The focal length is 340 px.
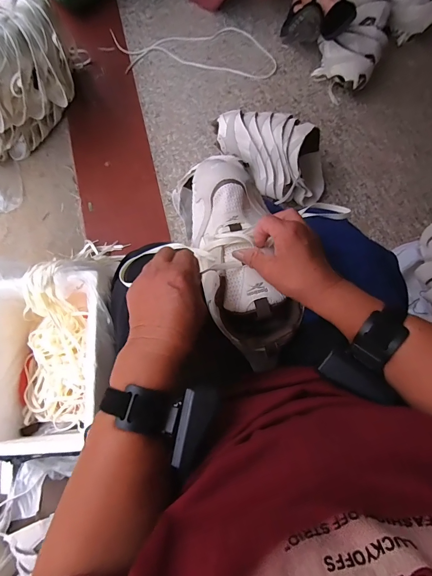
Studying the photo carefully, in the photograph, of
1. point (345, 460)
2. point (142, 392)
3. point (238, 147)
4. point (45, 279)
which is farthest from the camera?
point (238, 147)

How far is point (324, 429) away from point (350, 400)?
42 mm

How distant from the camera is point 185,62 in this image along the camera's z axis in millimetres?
1060

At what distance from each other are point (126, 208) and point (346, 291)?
715 mm

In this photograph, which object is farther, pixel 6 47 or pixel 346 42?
pixel 346 42

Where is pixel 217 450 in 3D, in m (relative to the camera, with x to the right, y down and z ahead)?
(0.001, 0.141, 0.298)

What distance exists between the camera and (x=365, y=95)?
103.5 cm

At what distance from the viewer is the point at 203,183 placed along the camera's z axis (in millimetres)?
464

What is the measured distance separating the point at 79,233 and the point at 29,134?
30.5 cm

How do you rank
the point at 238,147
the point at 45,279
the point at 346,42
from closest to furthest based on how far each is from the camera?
the point at 45,279 < the point at 238,147 < the point at 346,42

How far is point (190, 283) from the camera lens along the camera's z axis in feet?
1.095

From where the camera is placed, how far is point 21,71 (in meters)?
0.736

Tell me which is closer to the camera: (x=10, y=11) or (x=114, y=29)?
(x=10, y=11)

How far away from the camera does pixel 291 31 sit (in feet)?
3.170

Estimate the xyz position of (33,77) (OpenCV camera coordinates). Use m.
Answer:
(-0.409, -0.474, 0.768)

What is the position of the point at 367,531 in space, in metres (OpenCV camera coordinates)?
(0.083, 0.133, 0.187)

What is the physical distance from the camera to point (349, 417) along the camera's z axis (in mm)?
293

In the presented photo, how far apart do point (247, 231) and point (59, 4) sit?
43.34 inches

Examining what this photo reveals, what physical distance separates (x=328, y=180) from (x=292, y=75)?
1.239 feet

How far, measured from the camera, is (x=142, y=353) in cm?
30.8

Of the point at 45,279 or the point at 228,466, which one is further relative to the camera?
the point at 45,279

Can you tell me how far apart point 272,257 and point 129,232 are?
24.16 inches

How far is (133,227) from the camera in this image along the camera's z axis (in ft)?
2.957
